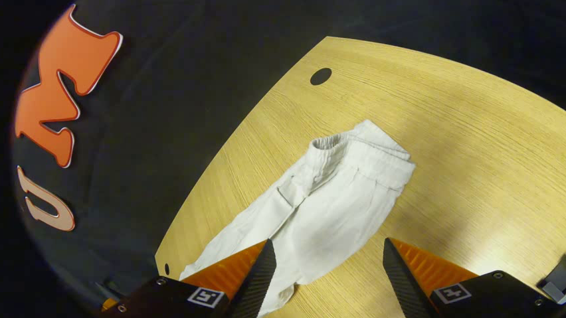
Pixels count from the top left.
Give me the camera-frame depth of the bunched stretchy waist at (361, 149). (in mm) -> 267 mm
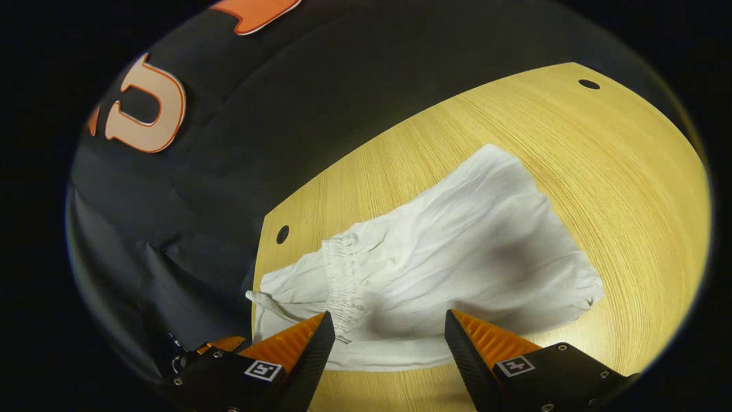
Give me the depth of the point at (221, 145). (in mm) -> 419 mm
